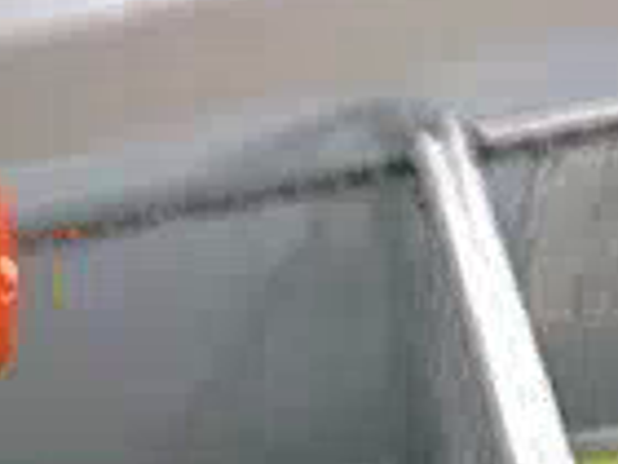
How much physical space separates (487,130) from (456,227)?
67 millimetres

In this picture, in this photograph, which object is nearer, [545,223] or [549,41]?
[549,41]

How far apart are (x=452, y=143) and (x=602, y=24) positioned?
56 millimetres

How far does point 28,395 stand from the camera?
1.485 feet

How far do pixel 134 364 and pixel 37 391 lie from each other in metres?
0.053

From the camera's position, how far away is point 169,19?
284mm

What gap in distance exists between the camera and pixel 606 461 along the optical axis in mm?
273

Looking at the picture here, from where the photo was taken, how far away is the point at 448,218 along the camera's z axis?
0.290 metres

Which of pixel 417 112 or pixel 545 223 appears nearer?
pixel 417 112

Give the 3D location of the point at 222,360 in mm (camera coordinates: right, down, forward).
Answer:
(-41, 60, 450)

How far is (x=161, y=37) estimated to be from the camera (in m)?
0.288

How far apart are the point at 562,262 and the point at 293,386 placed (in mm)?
137

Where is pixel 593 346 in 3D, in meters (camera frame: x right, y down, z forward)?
(0.126, 0.054, 0.481)

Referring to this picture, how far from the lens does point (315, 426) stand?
1.703ft

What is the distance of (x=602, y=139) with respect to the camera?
36.0 cm

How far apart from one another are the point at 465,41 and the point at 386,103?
32 mm

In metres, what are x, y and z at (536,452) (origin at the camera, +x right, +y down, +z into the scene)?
(0.053, 0.054, 0.247)

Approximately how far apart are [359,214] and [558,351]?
159 millimetres

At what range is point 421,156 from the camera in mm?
307

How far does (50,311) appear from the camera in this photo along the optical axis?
39.7cm
